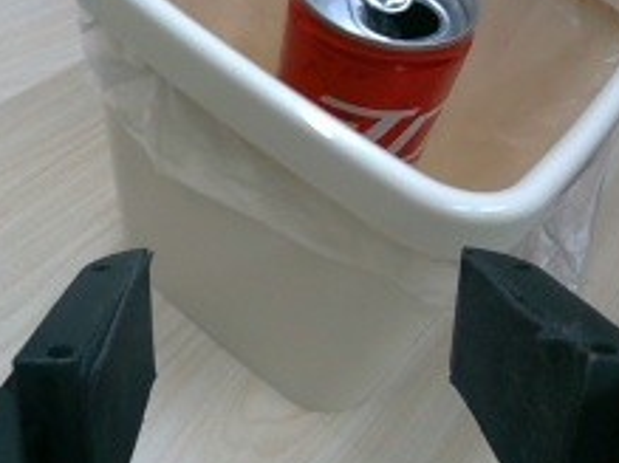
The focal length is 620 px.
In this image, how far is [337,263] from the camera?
0.595 feet

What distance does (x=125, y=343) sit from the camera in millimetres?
82

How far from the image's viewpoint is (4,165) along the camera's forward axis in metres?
0.307

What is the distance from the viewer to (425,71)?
17.9 cm

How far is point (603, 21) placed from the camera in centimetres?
23.9

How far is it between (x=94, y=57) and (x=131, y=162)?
43 mm

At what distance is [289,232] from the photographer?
0.587 feet

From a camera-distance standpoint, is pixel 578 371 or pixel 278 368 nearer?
pixel 578 371

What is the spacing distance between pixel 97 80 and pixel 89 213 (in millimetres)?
122

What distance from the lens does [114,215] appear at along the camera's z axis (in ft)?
0.995

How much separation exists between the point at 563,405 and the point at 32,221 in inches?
10.74

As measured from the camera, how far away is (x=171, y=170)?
18.6 centimetres

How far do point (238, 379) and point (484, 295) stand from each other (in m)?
0.188

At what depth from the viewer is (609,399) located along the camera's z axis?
73 millimetres

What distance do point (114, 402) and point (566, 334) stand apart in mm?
57

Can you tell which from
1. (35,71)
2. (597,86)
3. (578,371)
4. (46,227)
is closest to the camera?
(578,371)

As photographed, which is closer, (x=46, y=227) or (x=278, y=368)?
(x=278, y=368)

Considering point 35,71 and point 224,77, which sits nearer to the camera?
point 224,77

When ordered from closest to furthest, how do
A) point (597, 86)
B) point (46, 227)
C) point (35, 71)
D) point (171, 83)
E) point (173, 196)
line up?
1. point (171, 83)
2. point (173, 196)
3. point (597, 86)
4. point (46, 227)
5. point (35, 71)

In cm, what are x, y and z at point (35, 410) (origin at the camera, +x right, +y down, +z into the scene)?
(-3.1, 2.1, 6.7)

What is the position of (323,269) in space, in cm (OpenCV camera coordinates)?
(0.4, 1.2, 18.7)

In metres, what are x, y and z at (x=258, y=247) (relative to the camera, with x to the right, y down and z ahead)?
(-0.017, 0.005, 0.201)

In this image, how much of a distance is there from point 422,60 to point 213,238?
92mm
